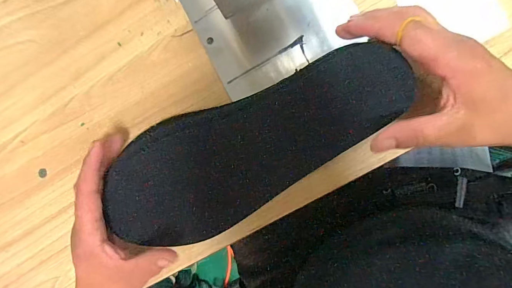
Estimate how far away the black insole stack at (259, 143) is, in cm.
27.3
